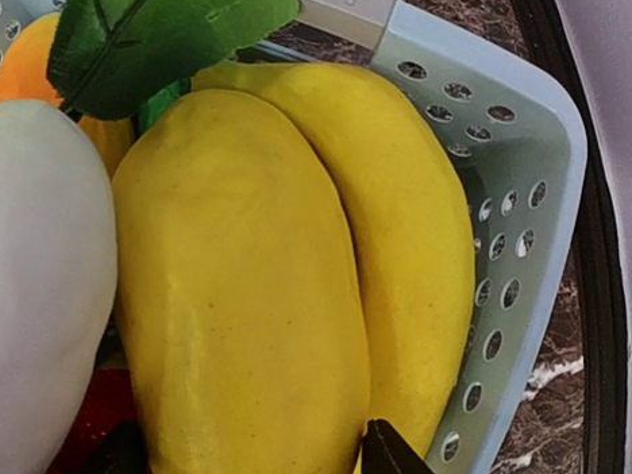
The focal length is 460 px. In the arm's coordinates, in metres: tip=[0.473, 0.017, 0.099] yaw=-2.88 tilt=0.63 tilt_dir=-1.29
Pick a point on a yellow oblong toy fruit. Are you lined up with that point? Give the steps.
Yellow oblong toy fruit: pixel (242, 319)
Going straight down, the gripper lands at: (253, 443)
Gap right in the image ≈ -0.001 m
Gap up in the image ≈ 0.029 m
Image right, in the arm's axes = (cos(yaw), sin(yaw)) = (cos(-2.88), sin(-2.88)) = (-0.966, -0.259)
Image up, in the arm's axes = (-sin(yaw), cos(yaw)) = (0.259, -0.966)
Move = gap right × image right + gap up × image up = -0.001 × (-0.966, -0.259) + 0.029 × (0.259, -0.966) = (0.008, -0.028) m
New position = tip + move = (0.473, 0.017) + (0.008, -0.028) = (0.481, -0.011) m
Distance to move = √(0.008² + (-0.028)²) = 0.029 m
Lined up (within 0.02 m)? 0.029 ≥ 0.02, so no
